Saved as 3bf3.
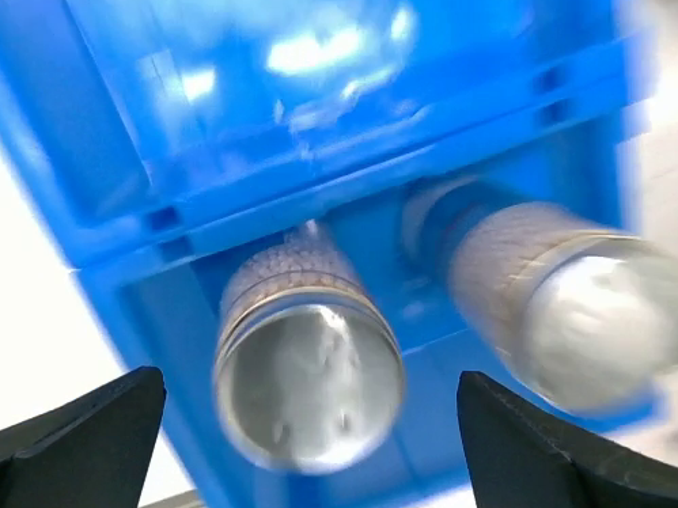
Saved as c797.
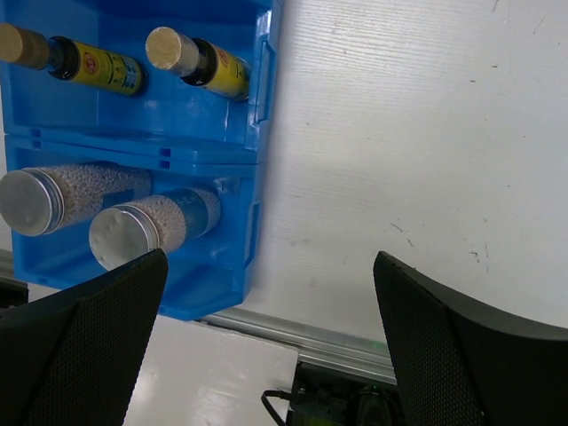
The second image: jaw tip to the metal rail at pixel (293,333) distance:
12.5 inches.
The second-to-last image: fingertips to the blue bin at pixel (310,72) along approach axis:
7.2 inches.
